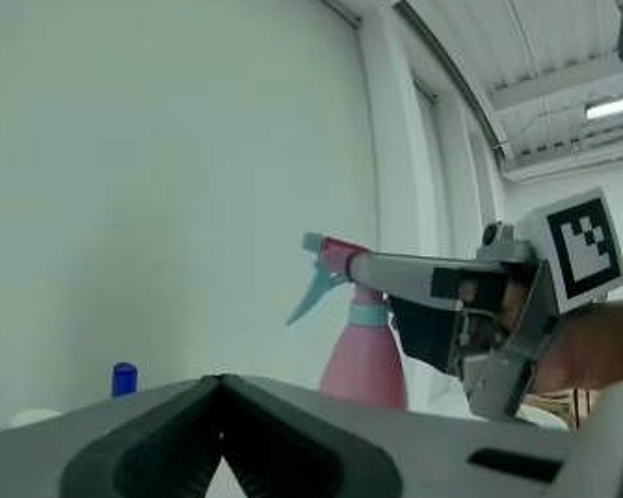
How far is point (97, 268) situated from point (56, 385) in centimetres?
24.7

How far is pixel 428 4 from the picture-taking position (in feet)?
4.629

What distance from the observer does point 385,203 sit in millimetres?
1240

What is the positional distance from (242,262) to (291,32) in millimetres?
933

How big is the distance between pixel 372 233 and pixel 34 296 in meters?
1.134

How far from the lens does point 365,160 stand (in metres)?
1.202

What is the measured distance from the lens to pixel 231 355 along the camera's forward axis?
0.648 meters

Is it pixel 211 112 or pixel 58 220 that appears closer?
pixel 58 220

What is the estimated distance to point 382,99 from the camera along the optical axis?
4.198 feet

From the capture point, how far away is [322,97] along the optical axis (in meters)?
1.028

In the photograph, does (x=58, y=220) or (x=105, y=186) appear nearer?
(x=58, y=220)

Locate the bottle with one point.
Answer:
(367, 353)

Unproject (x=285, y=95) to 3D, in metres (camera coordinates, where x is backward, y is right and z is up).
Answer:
(-0.867, -0.062, 0.508)

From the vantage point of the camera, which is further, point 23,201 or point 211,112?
point 211,112

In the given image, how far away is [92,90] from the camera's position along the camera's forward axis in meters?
0.418

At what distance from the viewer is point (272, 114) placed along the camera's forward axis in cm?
81.2

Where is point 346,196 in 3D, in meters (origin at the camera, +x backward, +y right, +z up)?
(-1.063, 0.134, 0.193)

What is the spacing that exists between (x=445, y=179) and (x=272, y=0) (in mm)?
1672
